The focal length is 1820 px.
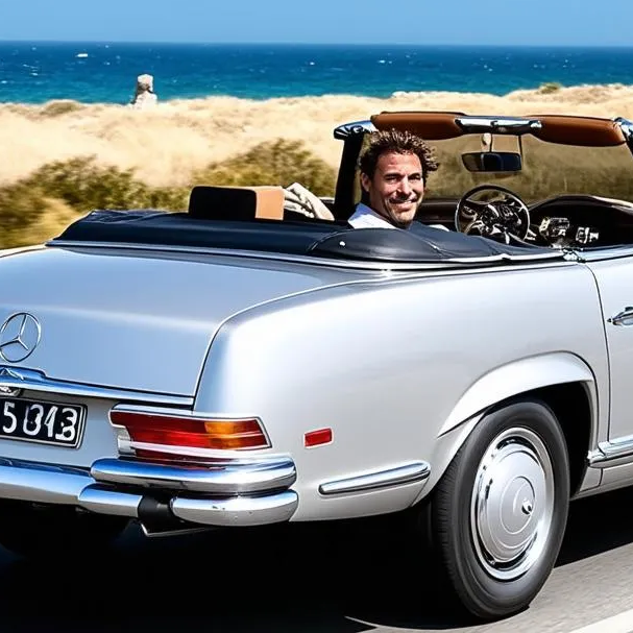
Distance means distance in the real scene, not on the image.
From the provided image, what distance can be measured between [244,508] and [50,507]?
1.18 m

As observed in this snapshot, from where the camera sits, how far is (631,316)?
5.97 metres

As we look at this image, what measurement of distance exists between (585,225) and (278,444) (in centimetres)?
242

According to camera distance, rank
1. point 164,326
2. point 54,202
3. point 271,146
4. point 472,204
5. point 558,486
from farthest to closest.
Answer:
point 271,146 > point 54,202 > point 472,204 > point 558,486 > point 164,326

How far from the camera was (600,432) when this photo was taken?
19.3 feet

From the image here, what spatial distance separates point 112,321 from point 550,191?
2.48 metres

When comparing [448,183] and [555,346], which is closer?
[555,346]

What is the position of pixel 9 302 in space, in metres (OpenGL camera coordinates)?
(-0.87, 0.04, -5.21)

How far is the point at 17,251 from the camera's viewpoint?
5940mm

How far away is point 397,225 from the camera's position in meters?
6.34

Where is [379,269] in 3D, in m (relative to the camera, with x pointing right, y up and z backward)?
(0.18, 0.14, -5.34)

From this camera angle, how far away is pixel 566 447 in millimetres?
5842

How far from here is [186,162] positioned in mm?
24843

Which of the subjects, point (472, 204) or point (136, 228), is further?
point (472, 204)

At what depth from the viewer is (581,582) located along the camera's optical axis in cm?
616

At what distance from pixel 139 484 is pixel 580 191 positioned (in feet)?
8.76

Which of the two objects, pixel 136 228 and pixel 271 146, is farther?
pixel 271 146

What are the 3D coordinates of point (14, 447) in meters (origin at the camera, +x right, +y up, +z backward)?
(-0.84, -0.36, -5.07)

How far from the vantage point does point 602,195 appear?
6799 mm

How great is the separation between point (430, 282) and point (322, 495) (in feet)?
2.51

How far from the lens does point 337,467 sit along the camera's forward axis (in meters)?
4.96

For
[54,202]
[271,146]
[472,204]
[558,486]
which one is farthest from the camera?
[271,146]

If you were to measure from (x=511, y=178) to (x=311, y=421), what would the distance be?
91.1 inches
